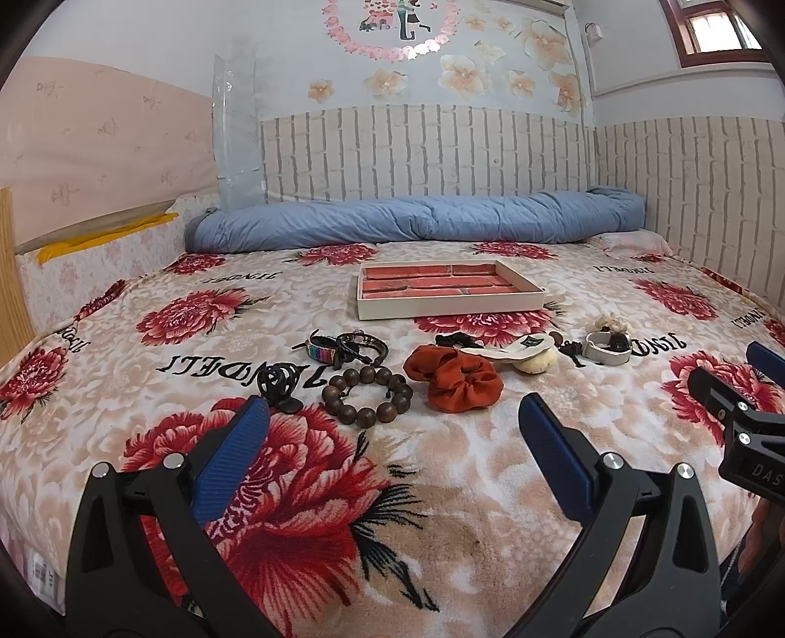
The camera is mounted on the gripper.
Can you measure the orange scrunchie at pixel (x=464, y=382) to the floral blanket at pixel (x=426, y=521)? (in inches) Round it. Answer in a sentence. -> The Euclidean distance from the orange scrunchie at pixel (x=464, y=382) to the floral blanket at pixel (x=426, y=521) measures 6 in.
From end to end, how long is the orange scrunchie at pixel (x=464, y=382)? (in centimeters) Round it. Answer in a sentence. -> Tip to tip, the orange scrunchie at pixel (x=464, y=382) measures about 10 cm.
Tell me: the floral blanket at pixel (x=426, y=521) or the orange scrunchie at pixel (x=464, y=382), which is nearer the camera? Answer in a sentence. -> Comparing how far the floral blanket at pixel (x=426, y=521) and the orange scrunchie at pixel (x=464, y=382) are from the camera, the nearer is the floral blanket.
